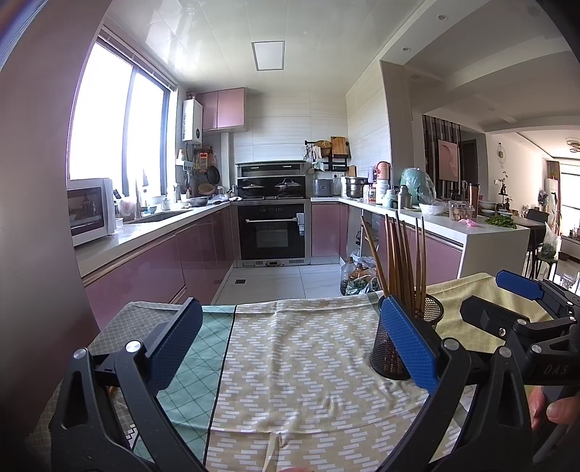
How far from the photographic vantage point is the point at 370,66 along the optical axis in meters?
1.768

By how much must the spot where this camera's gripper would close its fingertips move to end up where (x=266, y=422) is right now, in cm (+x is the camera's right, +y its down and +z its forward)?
(-2.8, 17.0, 4.9)

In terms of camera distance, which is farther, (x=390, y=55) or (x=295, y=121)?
(x=295, y=121)

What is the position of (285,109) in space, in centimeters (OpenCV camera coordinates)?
(-9.0, -173.2, 273.7)

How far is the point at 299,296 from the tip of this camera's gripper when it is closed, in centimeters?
186.5

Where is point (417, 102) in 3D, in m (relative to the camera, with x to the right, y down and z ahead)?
(1.950, -2.050, 2.609)

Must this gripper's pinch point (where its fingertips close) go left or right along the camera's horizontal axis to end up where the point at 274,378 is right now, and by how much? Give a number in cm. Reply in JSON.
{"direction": "left", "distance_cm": 2.2}

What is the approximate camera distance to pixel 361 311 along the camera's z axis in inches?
15.77

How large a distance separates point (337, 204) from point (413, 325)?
8.214 ft

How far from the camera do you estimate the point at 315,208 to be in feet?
8.201

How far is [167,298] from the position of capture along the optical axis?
3.074ft

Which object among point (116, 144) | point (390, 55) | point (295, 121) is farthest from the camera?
point (295, 121)

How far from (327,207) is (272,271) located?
3.107ft

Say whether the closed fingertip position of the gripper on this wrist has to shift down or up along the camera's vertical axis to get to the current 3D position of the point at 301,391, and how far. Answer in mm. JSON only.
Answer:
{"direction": "down", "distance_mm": 159}

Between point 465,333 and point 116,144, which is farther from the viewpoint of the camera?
point 116,144

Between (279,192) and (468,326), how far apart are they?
2449 millimetres

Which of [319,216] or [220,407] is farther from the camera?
[319,216]

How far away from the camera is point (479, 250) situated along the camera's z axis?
63.5 cm

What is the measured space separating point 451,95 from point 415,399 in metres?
3.346

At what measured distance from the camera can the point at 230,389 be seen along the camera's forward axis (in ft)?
0.747

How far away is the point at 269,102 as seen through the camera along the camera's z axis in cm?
269.6

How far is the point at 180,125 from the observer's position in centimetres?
211.0

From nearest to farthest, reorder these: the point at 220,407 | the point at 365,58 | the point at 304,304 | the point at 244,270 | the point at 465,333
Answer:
the point at 220,407 < the point at 465,333 < the point at 304,304 < the point at 365,58 < the point at 244,270

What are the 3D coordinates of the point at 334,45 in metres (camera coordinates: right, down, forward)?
(0.403, -1.768, 1.499)

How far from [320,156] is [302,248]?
1256mm

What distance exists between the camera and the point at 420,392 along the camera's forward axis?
0.194 m

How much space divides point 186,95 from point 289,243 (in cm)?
226.6
